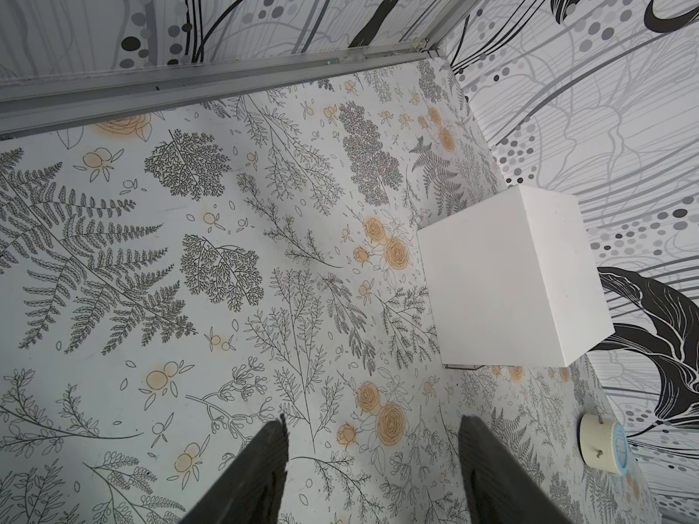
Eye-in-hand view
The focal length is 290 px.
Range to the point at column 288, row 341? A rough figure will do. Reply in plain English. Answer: It's about 11 in away.
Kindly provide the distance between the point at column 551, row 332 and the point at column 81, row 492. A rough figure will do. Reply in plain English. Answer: That's roughly 14 in.
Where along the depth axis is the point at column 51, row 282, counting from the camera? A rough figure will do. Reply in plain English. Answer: That's 8 in.
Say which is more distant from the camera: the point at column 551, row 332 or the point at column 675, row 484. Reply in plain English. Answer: The point at column 675, row 484 lies farther out.
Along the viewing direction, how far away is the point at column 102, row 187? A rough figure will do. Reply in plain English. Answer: Somewhere near 9 in.
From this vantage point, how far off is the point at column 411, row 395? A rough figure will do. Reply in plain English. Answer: 13 in, roughly.
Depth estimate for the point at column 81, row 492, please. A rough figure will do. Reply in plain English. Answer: Approximately 7 in.
